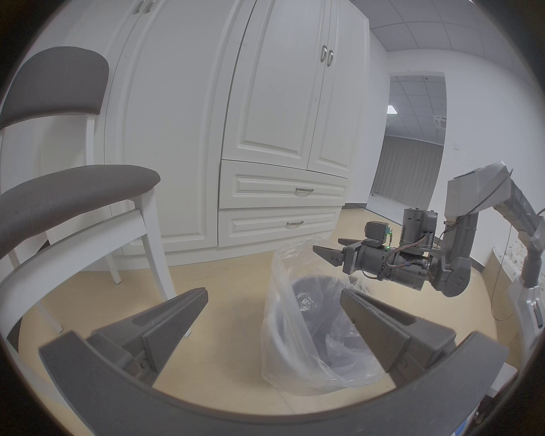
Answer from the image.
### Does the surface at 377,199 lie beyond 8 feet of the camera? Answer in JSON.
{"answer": true}

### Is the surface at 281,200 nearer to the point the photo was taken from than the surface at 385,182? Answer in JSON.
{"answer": true}

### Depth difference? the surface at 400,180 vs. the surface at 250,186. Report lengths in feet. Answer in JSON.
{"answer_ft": 12.8}

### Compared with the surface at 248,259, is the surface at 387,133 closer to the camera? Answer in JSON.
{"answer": false}

